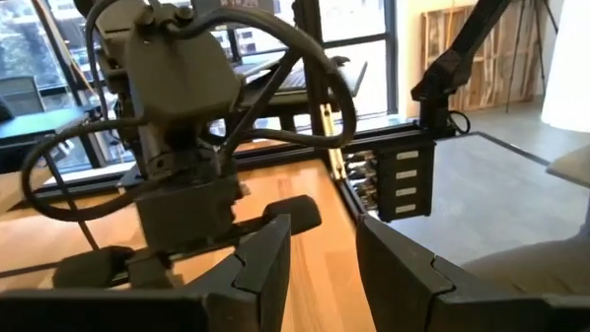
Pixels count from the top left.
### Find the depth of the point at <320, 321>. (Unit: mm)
About 309mm.

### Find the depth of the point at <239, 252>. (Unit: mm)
About 75mm.

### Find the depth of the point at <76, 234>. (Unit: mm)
About 525mm.

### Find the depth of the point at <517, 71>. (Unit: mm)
About 3260mm.

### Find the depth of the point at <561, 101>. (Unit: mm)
About 2701mm.

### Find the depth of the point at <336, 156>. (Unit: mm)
About 595mm.

